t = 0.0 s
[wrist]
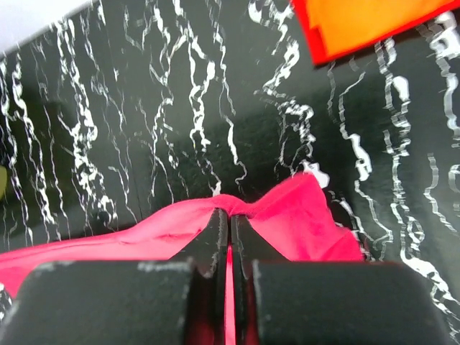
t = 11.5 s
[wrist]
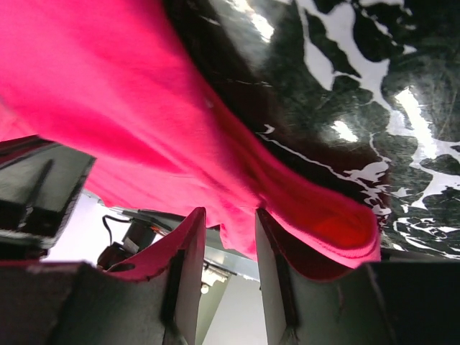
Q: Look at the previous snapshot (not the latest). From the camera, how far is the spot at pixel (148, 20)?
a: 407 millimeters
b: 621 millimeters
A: a
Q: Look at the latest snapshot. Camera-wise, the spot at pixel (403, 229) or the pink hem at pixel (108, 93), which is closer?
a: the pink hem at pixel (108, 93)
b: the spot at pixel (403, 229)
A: a
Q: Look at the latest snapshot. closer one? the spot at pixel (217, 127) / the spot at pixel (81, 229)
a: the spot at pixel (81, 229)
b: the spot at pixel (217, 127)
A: b
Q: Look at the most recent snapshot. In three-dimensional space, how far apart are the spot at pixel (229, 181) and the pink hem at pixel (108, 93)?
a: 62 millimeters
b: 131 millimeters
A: a
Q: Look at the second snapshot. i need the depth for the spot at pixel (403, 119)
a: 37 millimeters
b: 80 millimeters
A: b
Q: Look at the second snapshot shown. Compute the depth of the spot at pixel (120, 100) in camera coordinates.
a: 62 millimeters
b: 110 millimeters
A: b
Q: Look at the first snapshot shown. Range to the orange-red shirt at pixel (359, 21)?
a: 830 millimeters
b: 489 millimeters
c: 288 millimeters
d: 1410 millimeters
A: c
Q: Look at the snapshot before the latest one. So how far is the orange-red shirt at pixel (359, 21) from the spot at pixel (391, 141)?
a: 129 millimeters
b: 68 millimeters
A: a
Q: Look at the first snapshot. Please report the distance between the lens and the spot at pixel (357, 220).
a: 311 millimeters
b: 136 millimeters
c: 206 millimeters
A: a
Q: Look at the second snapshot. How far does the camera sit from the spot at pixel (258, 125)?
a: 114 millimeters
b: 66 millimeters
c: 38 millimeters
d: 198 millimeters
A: a
